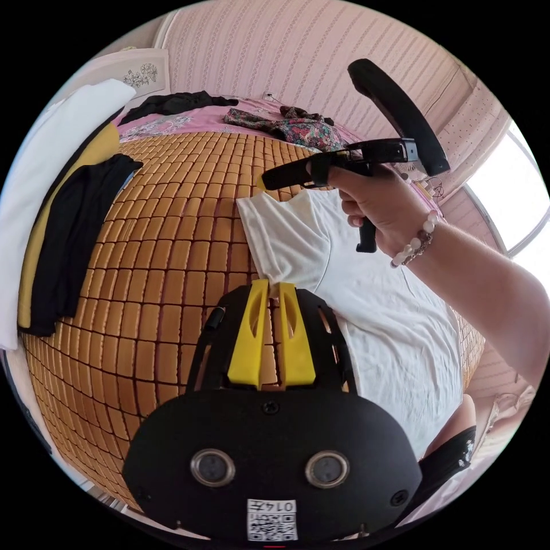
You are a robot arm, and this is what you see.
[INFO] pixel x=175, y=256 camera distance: 187 mm.
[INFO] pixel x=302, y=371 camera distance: 63 mm.
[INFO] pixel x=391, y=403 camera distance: 179 mm.
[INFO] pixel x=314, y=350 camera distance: 72 mm.
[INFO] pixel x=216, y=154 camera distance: 305 mm.
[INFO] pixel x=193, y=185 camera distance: 244 mm.
